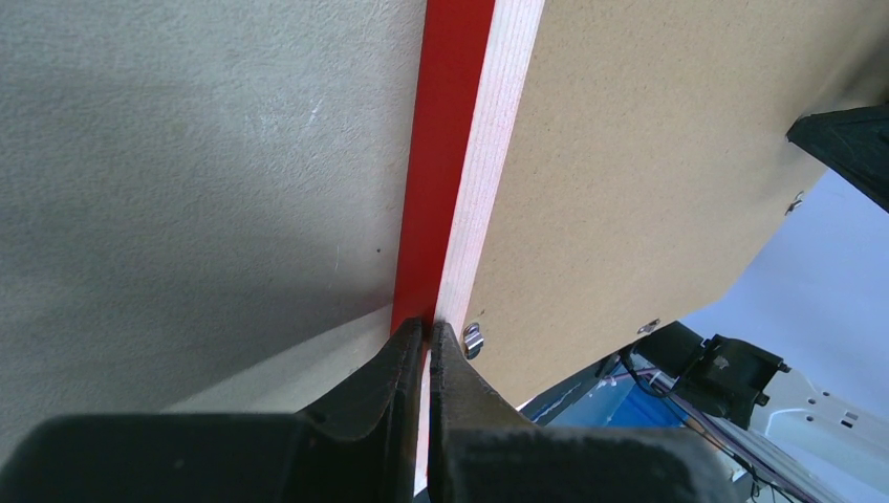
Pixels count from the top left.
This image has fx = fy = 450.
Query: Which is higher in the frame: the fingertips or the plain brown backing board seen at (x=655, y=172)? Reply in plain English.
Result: The plain brown backing board seen at (x=655, y=172) is higher in the frame.
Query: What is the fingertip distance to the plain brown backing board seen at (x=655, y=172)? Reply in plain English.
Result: It measures 0.131 m.
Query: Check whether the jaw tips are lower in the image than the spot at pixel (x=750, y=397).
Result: No.
